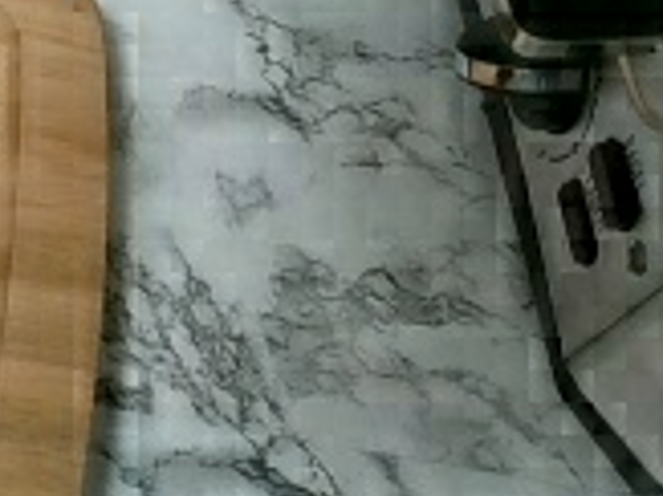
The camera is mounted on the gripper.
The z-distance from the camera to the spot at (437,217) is 27.6 centimetres.
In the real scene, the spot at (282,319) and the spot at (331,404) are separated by 2.0 centimetres, point to point.
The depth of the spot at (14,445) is 21.8 centimetres.
